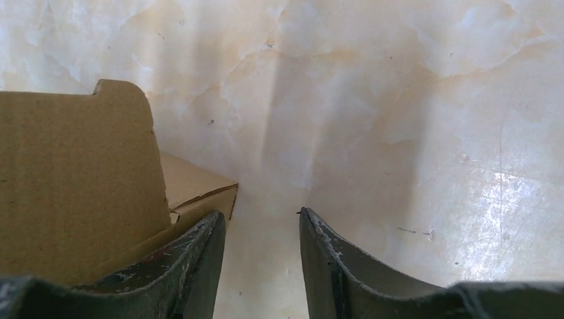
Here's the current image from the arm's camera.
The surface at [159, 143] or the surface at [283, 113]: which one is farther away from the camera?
surface at [159, 143]
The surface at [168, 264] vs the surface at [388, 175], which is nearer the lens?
surface at [168, 264]
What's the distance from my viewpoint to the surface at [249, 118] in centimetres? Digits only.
15.5
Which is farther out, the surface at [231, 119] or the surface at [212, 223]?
surface at [231, 119]
